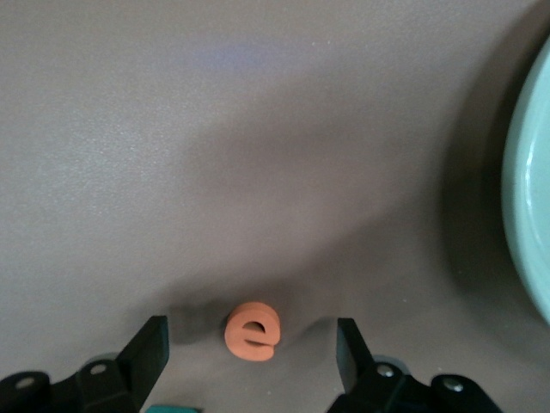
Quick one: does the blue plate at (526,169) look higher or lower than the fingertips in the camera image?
Higher.

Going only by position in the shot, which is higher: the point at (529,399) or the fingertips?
The fingertips.

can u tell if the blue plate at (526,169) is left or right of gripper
Right.

